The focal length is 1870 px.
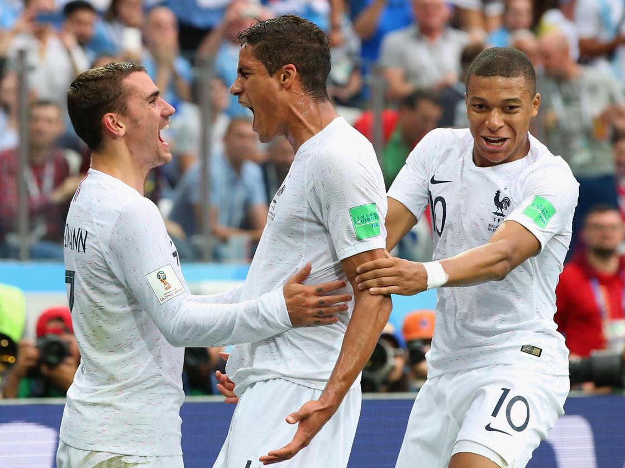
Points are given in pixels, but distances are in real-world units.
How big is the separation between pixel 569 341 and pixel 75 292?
8.15 metres

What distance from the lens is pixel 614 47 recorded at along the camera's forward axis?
2038 centimetres

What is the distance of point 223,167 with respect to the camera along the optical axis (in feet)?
49.1

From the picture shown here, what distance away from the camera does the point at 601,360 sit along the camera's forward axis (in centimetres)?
1163

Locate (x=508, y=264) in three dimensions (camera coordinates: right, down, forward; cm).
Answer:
(78, 12, 742)

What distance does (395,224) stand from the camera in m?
8.47

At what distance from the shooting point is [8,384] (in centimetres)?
1119

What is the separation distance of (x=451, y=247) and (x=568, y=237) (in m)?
0.51

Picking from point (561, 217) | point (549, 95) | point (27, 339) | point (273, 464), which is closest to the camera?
point (273, 464)

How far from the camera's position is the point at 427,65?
17277 millimetres

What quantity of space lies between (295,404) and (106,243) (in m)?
0.87

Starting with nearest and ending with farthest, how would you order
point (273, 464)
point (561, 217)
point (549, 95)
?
point (273, 464) < point (561, 217) < point (549, 95)

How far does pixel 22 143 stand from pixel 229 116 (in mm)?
1720

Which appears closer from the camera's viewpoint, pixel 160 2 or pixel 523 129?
pixel 523 129

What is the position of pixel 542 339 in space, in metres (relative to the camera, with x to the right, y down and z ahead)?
(0.97, 0.45, 7.95)

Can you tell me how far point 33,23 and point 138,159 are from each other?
10130mm

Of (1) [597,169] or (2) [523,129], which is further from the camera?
(1) [597,169]

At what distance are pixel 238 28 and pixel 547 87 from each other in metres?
3.09

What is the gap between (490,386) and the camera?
25.4 ft

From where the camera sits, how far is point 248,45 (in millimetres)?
6859

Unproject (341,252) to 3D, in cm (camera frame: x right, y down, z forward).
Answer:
(10, 7, 645)

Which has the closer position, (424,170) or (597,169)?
(424,170)

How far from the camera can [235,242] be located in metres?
14.9
